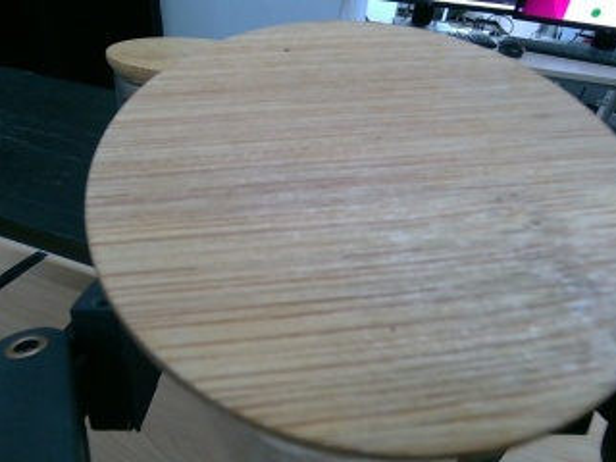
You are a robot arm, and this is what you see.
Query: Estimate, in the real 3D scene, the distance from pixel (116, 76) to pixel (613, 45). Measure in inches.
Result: 69.5
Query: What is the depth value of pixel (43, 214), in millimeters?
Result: 185
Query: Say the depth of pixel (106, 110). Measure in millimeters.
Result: 292
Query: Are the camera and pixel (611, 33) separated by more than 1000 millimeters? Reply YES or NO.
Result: YES
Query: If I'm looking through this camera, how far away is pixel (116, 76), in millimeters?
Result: 139
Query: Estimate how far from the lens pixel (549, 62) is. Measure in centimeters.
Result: 127.6
